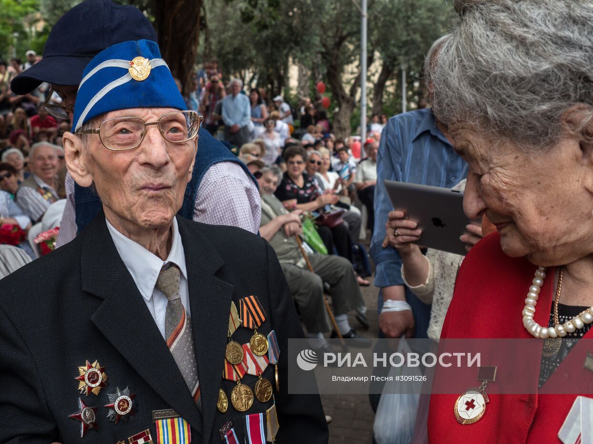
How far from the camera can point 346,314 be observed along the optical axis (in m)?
6.99

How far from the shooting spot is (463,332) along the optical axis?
166 centimetres

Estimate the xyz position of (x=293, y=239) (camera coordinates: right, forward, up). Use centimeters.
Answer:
(-3, 654, -18)

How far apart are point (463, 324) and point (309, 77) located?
30867mm

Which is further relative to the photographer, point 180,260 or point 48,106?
point 48,106

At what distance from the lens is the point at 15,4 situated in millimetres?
32915

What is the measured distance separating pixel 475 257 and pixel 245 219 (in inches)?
37.4

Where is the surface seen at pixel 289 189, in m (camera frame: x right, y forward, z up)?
(-0.10, 8.62, 0.46)

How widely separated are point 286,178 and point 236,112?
20.0 feet

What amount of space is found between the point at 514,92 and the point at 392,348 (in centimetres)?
190

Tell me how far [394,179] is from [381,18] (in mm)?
24726

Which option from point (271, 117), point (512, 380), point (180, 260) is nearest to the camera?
point (512, 380)

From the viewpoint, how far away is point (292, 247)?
6473mm

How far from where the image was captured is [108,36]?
2.10 meters

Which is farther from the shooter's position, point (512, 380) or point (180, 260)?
point (180, 260)

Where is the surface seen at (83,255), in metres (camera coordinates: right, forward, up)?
(-0.60, 1.71, -0.09)

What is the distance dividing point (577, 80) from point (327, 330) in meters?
5.26

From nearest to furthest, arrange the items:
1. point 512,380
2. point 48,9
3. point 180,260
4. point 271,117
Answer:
point 512,380, point 180,260, point 271,117, point 48,9

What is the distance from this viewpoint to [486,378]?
1.56m

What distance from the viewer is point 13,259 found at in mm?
3311

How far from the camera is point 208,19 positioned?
26.2 meters

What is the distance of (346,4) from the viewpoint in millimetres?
25407

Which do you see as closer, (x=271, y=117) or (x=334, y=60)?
(x=271, y=117)
